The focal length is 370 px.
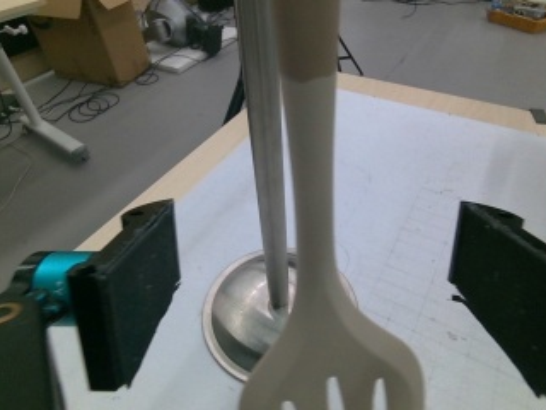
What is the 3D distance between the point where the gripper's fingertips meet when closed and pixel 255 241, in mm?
324

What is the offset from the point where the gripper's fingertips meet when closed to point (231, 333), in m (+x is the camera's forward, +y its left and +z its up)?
(0.226, 0.050, -0.111)

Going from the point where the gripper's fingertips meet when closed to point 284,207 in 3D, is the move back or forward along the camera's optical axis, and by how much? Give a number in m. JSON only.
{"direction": "forward", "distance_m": 0.139}

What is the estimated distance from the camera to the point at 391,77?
2018 millimetres

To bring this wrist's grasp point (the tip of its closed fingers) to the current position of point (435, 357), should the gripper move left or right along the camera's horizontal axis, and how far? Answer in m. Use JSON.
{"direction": "right", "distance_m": 0.130}

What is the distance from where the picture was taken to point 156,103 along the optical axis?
76.32 inches

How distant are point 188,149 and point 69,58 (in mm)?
1082

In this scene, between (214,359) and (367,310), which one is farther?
(367,310)

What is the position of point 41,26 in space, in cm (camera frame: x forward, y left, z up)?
(198.2, 124.6, 96.2)

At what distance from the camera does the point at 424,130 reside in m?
0.567

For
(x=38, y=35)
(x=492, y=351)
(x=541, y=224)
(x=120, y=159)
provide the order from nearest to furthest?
(x=492, y=351)
(x=541, y=224)
(x=120, y=159)
(x=38, y=35)

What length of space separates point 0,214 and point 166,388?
1.423 metres

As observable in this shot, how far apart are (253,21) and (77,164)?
163.9cm

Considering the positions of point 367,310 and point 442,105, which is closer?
point 367,310

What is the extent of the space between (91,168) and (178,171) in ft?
3.925

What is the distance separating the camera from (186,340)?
1.118ft

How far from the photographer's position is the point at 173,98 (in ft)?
6.432

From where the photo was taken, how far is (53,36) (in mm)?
2003

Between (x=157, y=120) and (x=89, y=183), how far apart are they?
0.490 metres

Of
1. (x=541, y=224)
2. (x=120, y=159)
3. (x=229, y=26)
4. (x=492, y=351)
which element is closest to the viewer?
(x=492, y=351)

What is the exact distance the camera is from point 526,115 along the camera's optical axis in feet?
2.008

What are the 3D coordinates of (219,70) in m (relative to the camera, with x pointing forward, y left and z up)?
(2.174, 0.316, 0.790)

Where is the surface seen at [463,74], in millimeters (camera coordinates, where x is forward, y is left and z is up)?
(2008, -1047, 719)

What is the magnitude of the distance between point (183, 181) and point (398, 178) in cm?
29.7

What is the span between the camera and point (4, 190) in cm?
148.3

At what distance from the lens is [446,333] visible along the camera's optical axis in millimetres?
333

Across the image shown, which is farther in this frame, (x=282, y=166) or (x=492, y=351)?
(x=492, y=351)
